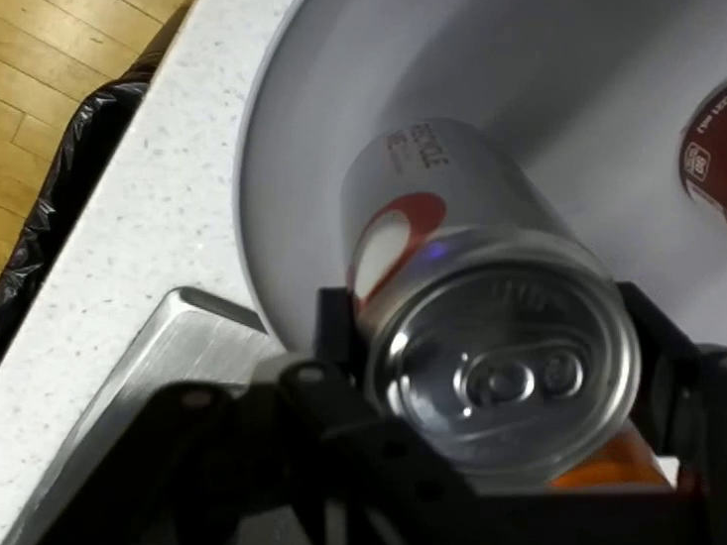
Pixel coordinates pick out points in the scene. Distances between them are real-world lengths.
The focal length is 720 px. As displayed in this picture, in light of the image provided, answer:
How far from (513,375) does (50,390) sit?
234 millimetres

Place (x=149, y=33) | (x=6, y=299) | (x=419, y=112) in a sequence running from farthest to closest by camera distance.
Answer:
(x=149, y=33), (x=6, y=299), (x=419, y=112)

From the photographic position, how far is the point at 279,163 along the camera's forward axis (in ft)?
0.84

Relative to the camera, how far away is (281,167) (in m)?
0.26

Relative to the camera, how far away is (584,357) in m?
0.15

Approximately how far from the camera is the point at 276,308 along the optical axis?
282mm

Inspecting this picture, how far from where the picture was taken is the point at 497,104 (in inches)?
10.24

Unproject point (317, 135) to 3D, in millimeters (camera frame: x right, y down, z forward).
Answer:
(-16, -49, 255)

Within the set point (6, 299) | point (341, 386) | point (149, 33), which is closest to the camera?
point (341, 386)

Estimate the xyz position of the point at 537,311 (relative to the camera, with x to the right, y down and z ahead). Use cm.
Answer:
(3.4, 0.8, 14.6)

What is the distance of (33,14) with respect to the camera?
40.34 inches

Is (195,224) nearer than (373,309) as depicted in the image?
No

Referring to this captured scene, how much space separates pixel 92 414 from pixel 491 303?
0.764ft

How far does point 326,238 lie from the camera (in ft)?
0.92

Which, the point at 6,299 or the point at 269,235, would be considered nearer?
the point at 269,235

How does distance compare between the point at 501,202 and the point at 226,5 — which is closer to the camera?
the point at 501,202

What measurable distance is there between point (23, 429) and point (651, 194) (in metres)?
0.28

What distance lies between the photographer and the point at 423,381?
150 millimetres

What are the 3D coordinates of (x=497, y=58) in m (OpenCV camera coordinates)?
(0.046, -0.074, 0.251)

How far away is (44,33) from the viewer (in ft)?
3.41

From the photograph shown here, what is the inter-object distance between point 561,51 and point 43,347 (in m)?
0.23

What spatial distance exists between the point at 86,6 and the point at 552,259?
3.478 feet

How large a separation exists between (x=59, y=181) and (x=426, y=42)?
1.575 feet
